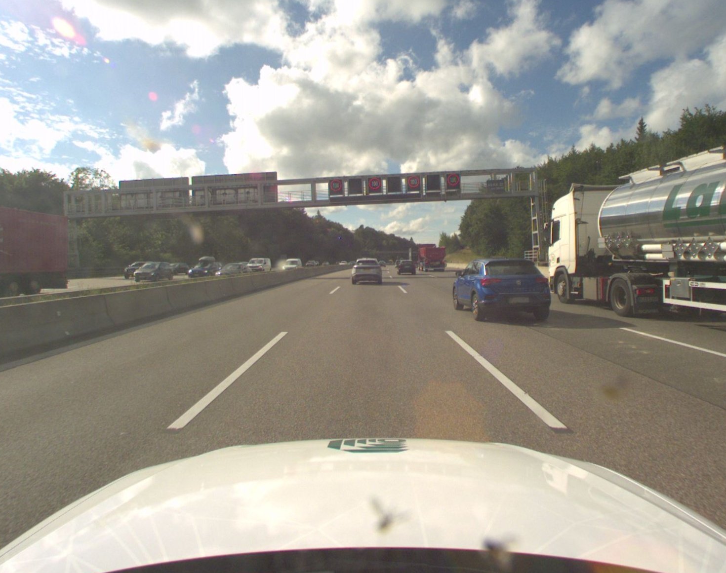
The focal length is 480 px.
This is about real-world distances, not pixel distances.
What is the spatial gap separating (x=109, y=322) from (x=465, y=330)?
8.22 metres

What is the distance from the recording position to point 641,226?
11.7 meters

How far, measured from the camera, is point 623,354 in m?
7.55

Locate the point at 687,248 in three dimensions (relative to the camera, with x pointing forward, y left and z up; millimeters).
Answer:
(9943, -6709, 809)

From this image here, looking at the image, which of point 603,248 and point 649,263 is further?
point 603,248

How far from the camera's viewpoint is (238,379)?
623 cm

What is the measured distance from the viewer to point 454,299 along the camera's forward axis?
17764 millimetres

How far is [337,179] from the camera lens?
46.6 m

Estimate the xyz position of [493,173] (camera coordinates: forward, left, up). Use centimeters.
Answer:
(4749, -1303, 1120)

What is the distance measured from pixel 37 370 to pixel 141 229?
71.6 metres

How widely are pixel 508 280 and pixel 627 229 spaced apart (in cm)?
431

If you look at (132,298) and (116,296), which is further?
(132,298)

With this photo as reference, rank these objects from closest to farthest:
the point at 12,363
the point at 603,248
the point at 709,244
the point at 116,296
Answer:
the point at 12,363 < the point at 709,244 < the point at 116,296 < the point at 603,248

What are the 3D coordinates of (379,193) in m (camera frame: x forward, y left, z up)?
(46.57, -1.54, 9.06)

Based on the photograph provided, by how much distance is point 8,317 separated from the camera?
27.2ft

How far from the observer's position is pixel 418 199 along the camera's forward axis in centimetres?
4603

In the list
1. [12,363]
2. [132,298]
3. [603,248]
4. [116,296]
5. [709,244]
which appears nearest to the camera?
[12,363]

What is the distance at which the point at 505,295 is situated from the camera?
33.1 feet

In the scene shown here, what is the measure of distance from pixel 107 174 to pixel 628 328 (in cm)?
7276

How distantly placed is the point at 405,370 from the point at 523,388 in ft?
5.15

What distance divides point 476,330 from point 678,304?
4.74 m

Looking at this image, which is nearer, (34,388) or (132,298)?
(34,388)

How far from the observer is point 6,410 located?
16.8 feet
